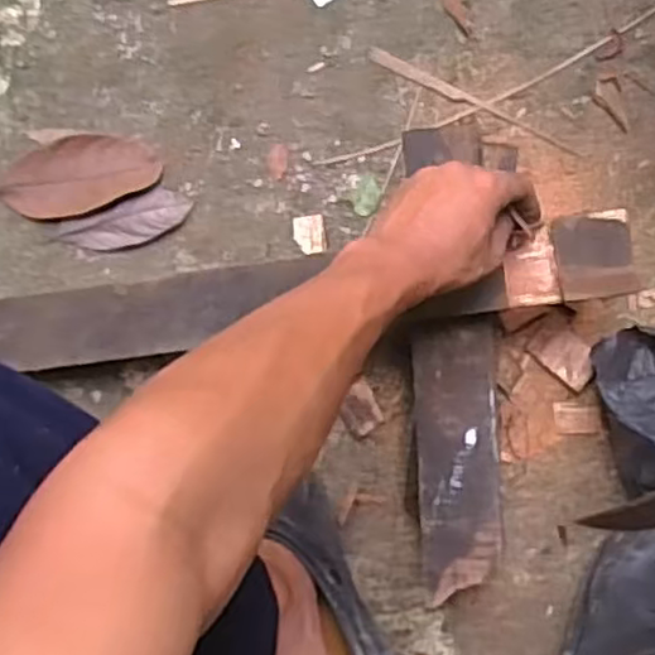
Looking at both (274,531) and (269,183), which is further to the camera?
(269,183)

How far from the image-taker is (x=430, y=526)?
2.149ft

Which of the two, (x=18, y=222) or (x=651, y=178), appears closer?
(x=651, y=178)

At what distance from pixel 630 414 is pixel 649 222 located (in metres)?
0.188

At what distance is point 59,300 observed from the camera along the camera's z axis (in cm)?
69.9

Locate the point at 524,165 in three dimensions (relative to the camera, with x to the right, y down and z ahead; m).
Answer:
(0.172, -0.141, 0.712)

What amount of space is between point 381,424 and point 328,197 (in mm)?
201

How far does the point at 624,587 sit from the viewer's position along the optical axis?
642mm

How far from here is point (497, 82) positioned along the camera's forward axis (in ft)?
2.345

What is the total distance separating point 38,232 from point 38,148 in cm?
7.5

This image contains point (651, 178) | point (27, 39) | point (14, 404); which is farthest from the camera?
point (27, 39)

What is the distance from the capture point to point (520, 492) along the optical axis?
722mm

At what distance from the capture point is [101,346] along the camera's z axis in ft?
2.238

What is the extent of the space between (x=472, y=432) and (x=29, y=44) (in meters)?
0.516

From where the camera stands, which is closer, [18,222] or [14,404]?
[14,404]

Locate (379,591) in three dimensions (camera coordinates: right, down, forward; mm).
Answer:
(47, 223, 741)

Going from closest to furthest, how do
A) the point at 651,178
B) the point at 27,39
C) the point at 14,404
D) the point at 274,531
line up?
the point at 14,404 < the point at 274,531 < the point at 651,178 < the point at 27,39

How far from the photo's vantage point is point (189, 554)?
29.8 centimetres

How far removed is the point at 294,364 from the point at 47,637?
14.6cm

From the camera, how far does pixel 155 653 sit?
26.2 centimetres

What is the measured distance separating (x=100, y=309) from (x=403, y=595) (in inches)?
13.63

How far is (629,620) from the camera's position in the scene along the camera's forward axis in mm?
625

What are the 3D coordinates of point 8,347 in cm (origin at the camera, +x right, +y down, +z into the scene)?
(-24.9, 1.4, 71.4)
